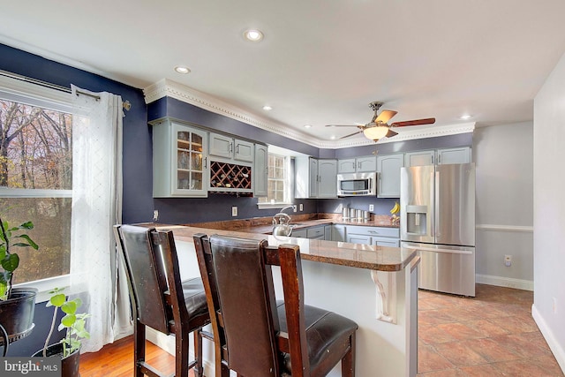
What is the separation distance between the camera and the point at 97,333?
232 centimetres

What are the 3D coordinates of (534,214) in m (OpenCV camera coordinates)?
(2.72, 0.29, 2.91)

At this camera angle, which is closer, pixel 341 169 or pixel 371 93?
pixel 371 93

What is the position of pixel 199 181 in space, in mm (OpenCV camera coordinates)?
(-925, -78, 2984)

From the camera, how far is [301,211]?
17.2 ft

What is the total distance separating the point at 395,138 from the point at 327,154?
1298 mm

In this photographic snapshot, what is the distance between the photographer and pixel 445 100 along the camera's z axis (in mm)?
3104

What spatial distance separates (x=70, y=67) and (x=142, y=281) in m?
2.07

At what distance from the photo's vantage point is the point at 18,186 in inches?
82.5

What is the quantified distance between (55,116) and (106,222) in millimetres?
1005

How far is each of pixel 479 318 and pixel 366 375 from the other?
241cm

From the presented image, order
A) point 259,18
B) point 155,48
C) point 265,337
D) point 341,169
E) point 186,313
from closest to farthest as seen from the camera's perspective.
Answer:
point 265,337 → point 186,313 → point 259,18 → point 155,48 → point 341,169

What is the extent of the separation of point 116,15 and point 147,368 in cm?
214

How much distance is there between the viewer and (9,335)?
5.04ft

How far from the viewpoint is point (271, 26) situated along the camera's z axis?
1788 millimetres

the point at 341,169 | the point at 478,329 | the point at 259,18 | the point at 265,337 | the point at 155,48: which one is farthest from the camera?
the point at 341,169

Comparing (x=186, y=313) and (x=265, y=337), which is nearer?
(x=265, y=337)

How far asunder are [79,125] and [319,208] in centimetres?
437

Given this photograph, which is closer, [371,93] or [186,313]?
[186,313]

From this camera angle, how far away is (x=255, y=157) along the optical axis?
3.70 meters

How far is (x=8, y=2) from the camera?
159 cm

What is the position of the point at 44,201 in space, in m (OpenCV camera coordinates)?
(-1.99, 0.11, 2.25)

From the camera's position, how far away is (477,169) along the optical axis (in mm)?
4340
